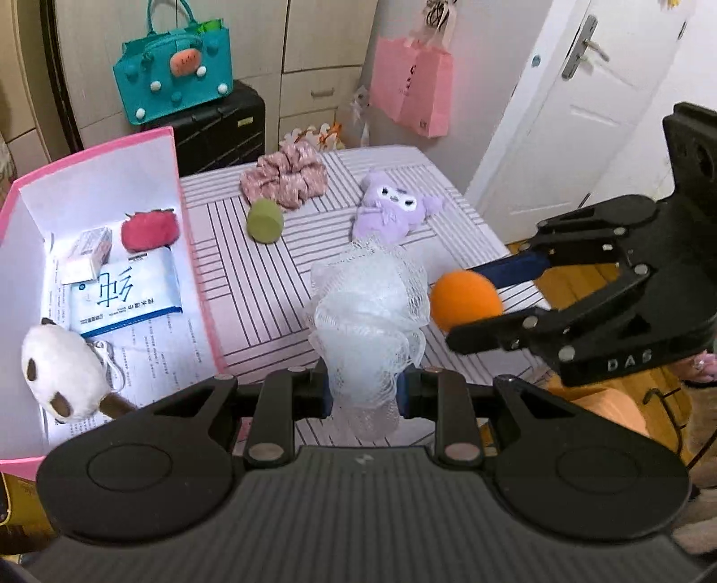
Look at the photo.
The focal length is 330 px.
Prompt: The point at (278,166) vs the point at (631,418), which is nearer the lens?
Response: The point at (278,166).

Prompt: What's the z-distance of the point at (493,26) from the camera? A rough figure will do.
Response: About 63 centimetres.

Prompt: How far is the point at (321,381) from where the picture was taken? A rough figure will do.
Response: About 11 centimetres.

